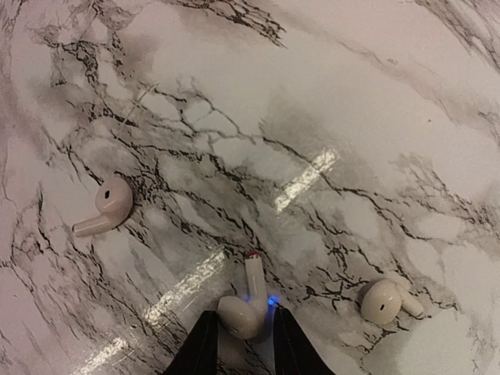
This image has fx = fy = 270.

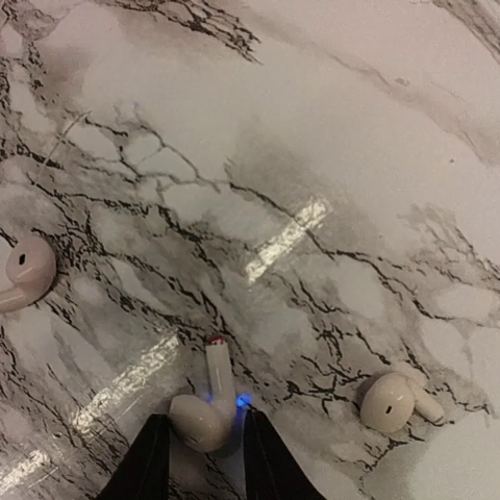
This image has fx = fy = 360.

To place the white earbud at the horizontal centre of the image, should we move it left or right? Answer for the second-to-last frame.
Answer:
right
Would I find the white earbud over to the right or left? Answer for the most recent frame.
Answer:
left
